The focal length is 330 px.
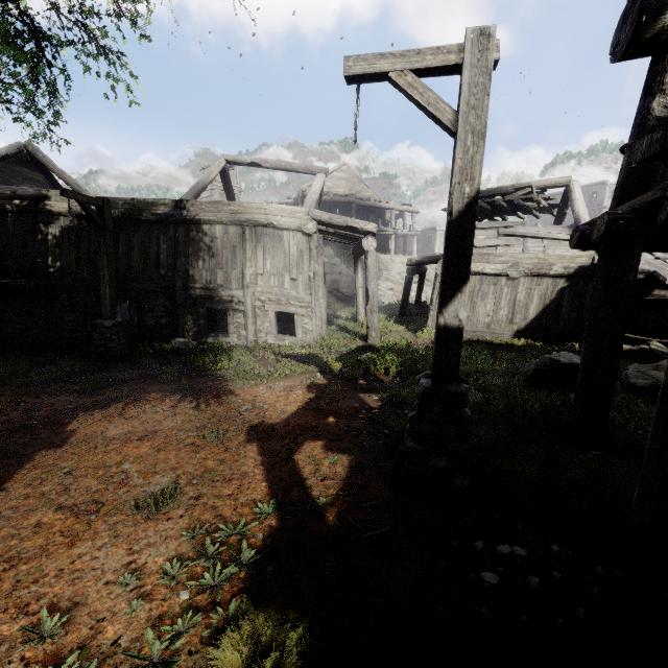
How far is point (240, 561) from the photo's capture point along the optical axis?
110 inches

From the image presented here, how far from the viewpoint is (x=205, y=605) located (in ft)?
8.08

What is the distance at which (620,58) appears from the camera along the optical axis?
379cm

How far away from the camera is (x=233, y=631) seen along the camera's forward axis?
7.36ft

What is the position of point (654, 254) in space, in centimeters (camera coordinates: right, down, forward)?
(954, -237, 993)

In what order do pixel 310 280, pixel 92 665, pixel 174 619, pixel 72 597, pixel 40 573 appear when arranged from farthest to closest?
pixel 310 280, pixel 40 573, pixel 72 597, pixel 174 619, pixel 92 665

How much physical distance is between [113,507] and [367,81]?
215 inches

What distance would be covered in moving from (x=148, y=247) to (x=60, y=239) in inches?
119

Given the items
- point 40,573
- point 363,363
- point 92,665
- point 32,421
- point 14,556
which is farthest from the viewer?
point 363,363

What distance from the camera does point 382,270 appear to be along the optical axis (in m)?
30.4

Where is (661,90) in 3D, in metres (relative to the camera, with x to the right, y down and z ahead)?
(3.61, -2.69, 3.69)

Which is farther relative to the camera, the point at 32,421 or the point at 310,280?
the point at 310,280

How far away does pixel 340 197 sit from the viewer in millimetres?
31016

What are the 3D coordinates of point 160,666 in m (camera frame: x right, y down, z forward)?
(-1.05, 2.01, 2.02)

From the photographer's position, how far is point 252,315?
1206 cm

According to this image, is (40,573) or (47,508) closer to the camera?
(40,573)

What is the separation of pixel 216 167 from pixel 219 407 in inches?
500

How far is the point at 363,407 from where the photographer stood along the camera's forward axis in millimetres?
6367

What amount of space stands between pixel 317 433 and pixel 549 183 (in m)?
15.7

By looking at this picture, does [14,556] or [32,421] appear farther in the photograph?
[32,421]

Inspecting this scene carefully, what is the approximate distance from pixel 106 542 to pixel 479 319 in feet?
41.3

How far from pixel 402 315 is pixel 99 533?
1701 cm

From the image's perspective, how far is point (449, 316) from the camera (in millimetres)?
3672
